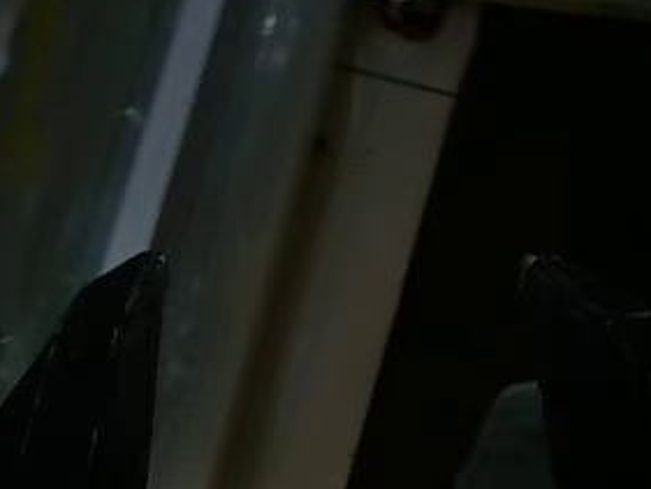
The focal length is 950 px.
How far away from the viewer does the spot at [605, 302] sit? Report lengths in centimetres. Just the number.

9.9

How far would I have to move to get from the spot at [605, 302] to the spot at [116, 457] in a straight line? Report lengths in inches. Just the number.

2.0

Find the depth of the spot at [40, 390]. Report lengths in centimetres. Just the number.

8.2

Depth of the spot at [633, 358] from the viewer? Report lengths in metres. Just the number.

0.087

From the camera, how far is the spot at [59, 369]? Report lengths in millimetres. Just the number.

82

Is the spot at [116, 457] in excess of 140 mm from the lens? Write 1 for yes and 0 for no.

0

